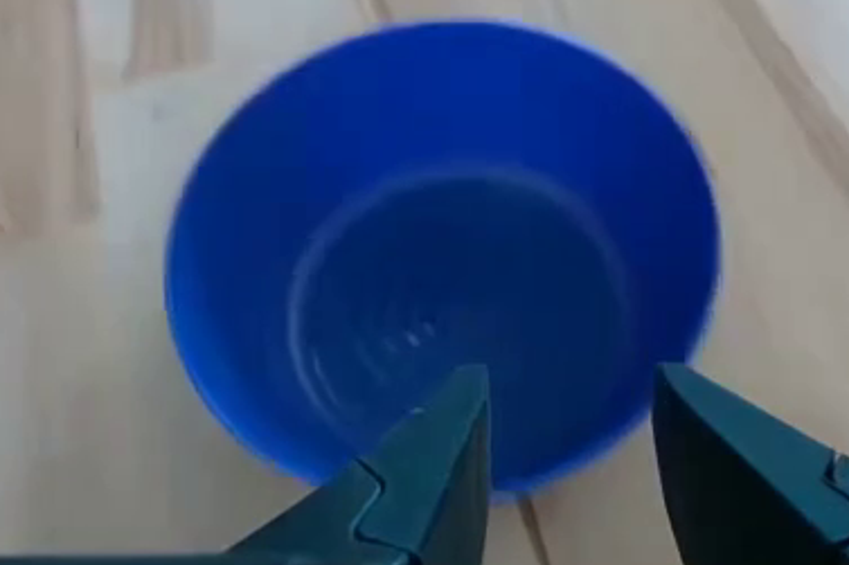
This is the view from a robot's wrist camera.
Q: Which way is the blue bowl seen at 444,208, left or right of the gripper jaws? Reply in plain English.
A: The blue bowl seen at 444,208 lies to the gripper's left.
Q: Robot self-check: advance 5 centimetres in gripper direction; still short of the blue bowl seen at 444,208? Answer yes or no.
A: Yes.
